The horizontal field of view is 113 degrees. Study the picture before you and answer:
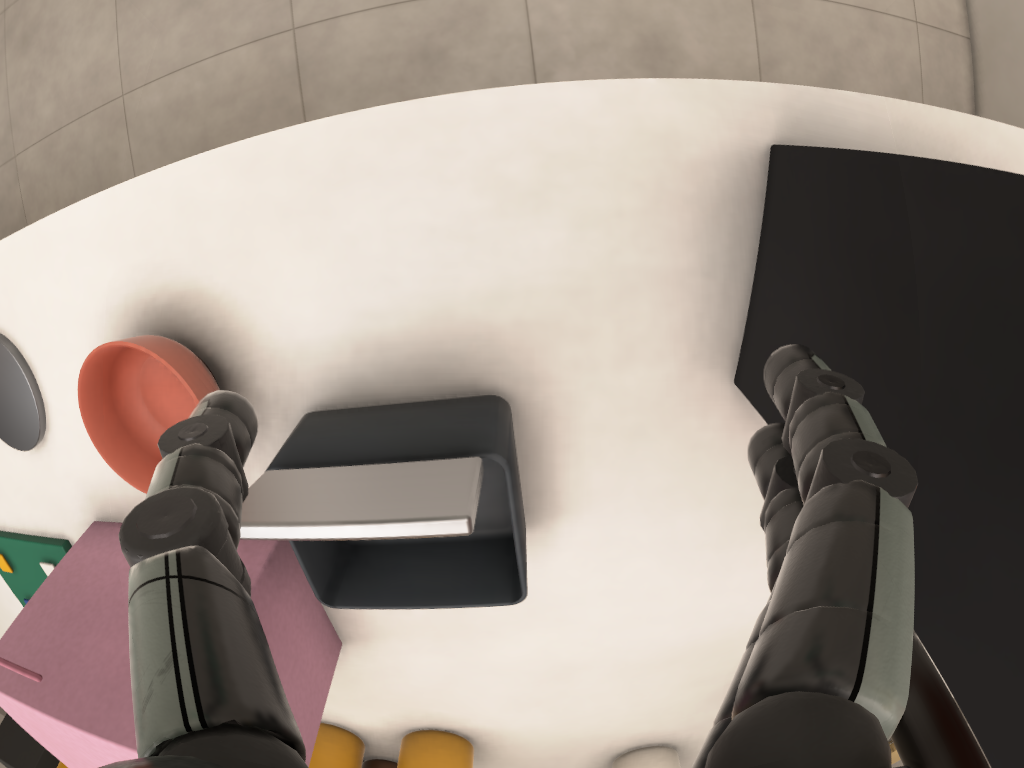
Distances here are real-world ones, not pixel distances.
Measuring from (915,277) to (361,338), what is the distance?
244 mm

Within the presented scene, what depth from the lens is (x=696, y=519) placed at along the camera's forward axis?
1.024ft

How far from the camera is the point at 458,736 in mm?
433

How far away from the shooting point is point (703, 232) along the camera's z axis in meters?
0.236

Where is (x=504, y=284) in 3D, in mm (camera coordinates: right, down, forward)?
(-4, -48, 248)

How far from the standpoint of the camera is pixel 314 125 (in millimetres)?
214

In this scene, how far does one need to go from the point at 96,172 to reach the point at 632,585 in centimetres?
135.4

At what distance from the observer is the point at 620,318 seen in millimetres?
255

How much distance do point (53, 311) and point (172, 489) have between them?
303 millimetres

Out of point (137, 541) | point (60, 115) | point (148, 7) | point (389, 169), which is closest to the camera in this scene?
point (137, 541)

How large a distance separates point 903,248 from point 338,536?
21.0 centimetres

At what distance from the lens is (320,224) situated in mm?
235

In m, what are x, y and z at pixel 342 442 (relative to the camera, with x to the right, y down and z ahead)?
(-0.081, 0.028, 0.239)

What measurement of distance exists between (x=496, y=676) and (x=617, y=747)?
204 millimetres

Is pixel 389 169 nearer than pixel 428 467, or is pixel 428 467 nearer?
pixel 428 467

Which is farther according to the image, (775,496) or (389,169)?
(389,169)

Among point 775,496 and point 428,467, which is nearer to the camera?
point 775,496

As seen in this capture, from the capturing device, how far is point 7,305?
24.6cm

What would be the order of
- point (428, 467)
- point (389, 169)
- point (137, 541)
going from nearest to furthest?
point (137, 541) < point (428, 467) < point (389, 169)

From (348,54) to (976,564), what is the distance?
1079mm

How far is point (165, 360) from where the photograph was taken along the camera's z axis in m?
0.217

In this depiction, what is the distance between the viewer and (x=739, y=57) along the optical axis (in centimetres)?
80.8

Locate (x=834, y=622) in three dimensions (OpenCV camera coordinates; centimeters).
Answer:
(3.3, 2.5, 4.3)
